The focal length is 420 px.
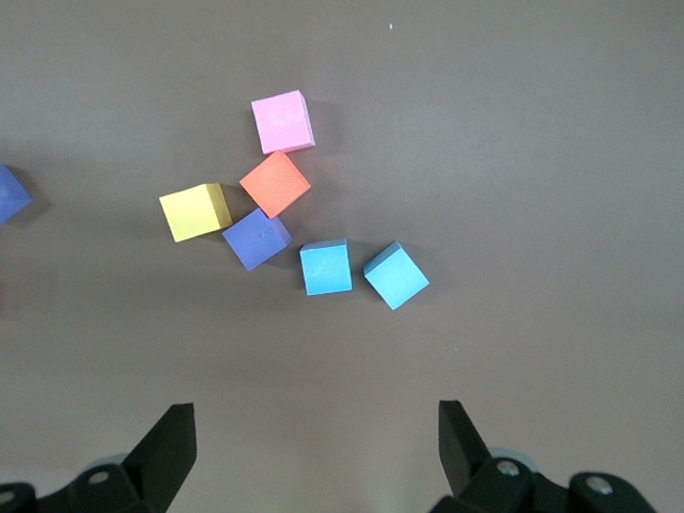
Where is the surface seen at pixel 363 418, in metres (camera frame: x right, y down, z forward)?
(0.030, 0.247, 0.636)

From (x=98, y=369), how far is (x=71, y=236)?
206 millimetres

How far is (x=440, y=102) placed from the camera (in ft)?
1.764

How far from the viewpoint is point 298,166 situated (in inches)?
22.20

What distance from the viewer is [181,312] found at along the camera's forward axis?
24.05 inches

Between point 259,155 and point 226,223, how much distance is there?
4.08 inches

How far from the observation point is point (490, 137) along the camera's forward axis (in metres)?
0.545

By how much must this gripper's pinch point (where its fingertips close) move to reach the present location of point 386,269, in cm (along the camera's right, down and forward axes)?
(6.4, -4.5, 37.0)

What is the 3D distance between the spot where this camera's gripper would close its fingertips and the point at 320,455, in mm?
550

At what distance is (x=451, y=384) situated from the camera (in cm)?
61.9

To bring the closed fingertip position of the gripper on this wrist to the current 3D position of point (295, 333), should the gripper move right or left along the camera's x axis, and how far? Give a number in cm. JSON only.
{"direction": "left", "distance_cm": 6.2}

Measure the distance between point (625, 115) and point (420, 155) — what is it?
0.885ft

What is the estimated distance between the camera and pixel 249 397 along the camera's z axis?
635mm

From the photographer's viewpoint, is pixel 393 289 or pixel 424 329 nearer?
pixel 393 289

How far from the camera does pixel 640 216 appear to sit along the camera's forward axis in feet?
1.834

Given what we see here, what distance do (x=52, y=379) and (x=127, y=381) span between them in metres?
0.117

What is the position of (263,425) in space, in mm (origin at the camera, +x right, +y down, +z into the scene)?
(-127, 262, 644)

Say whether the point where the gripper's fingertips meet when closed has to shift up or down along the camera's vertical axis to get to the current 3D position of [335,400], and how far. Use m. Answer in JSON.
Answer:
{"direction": "down", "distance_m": 0.157}

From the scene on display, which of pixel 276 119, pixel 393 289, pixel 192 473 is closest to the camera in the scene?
pixel 276 119

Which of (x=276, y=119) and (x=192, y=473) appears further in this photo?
(x=192, y=473)

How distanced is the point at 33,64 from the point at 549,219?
2.378ft

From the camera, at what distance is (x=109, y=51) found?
0.539 meters

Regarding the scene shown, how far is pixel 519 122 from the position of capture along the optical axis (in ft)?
1.770

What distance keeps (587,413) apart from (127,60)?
0.825m

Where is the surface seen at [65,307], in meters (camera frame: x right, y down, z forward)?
(-0.415, 0.073, 0.609)

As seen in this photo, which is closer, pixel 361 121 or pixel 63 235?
pixel 361 121

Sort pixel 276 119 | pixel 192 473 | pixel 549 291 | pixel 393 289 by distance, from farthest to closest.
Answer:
pixel 192 473
pixel 549 291
pixel 393 289
pixel 276 119
